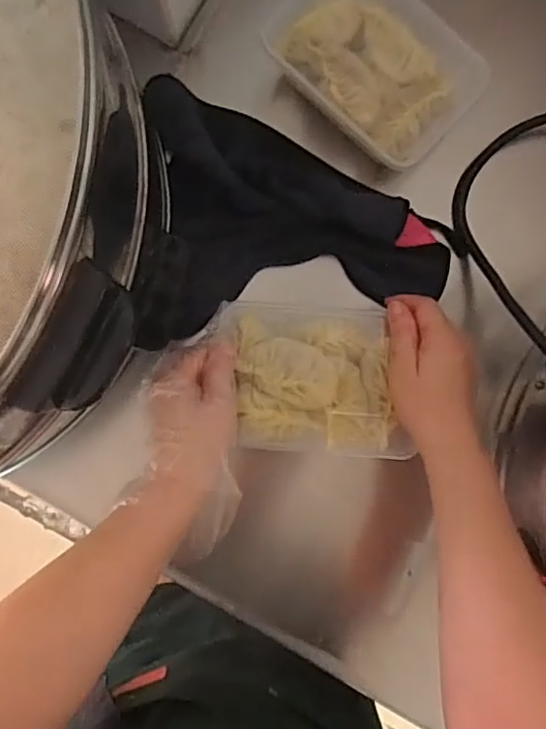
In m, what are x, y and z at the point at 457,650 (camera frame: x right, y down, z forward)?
(0.112, 0.174, 0.359)

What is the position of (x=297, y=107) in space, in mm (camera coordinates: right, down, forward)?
(23, -245, 529)

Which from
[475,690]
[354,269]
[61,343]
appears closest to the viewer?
[61,343]

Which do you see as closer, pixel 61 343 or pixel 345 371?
pixel 61 343

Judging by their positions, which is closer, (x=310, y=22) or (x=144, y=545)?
(x=144, y=545)

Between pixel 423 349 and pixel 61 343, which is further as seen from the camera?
pixel 423 349

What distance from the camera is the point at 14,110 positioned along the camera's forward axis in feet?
1.20

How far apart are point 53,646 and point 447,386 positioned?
303mm

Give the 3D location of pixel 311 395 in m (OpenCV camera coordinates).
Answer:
(0.029, 0.024, 0.446)

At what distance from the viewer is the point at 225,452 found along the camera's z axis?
40.1 centimetres

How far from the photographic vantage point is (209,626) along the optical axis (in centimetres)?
62.7

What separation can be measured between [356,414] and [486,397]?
18.8cm

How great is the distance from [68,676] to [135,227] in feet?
0.93

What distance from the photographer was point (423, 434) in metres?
0.41

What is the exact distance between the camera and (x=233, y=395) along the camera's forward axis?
0.42 meters

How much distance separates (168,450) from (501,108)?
467 mm

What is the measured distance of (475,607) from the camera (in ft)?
1.17

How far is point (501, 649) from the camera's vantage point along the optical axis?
0.34 metres

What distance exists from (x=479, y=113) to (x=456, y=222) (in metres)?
0.14

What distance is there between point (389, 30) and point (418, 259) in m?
0.19

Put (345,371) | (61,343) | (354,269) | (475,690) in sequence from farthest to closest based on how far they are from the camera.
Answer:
1. (354,269)
2. (345,371)
3. (475,690)
4. (61,343)

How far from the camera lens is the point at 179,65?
498mm

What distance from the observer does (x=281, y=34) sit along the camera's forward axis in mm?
452
